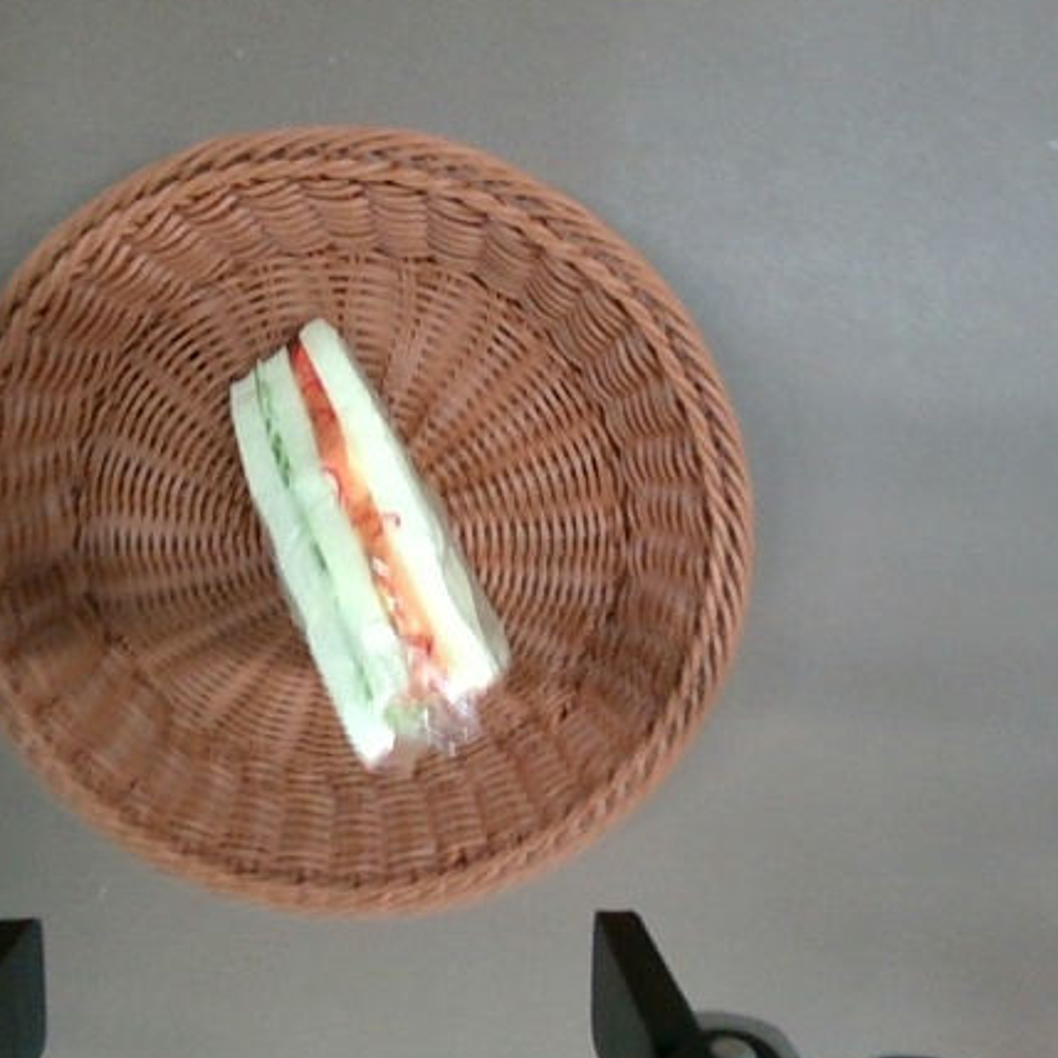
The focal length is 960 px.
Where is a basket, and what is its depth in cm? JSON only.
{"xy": [127, 634], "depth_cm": 39.8}
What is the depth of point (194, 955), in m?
0.46
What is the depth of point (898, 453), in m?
0.40
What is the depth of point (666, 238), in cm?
36.8
